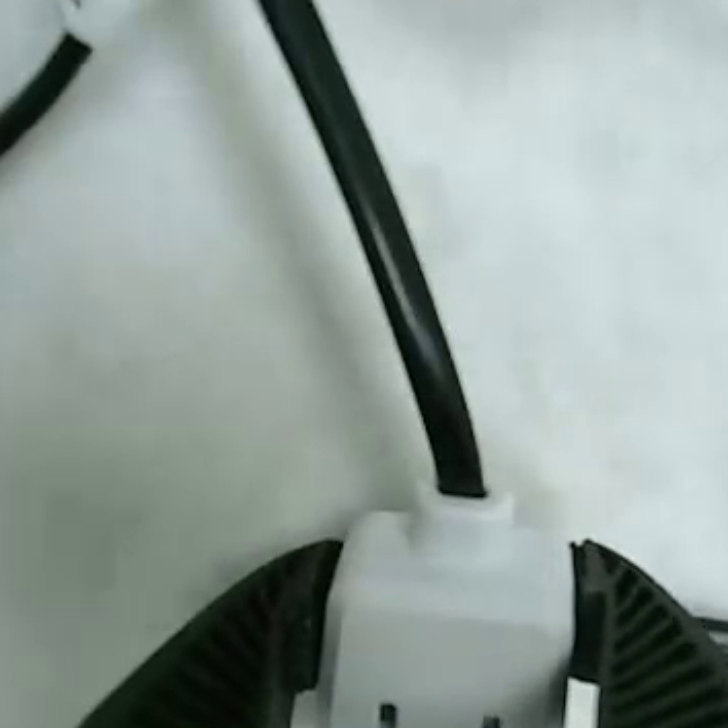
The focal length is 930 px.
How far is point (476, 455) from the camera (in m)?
0.113
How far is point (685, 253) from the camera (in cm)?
11.8
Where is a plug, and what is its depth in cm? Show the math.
Location: (449, 634)
Edge pixels: (319, 683), (565, 708)
Span in pixels = sqrt((565 - 319)^2 + (708 - 683)^2) = 247 px
Physical span ≈ 3.1 cm
Depth = focal length * physical span / span in pixels = 930 * 3.1 / 247 = 11.7 cm
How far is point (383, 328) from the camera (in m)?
0.126
